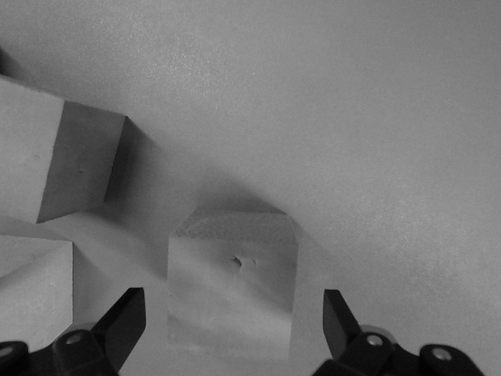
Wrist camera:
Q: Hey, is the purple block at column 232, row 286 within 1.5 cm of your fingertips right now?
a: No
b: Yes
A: a
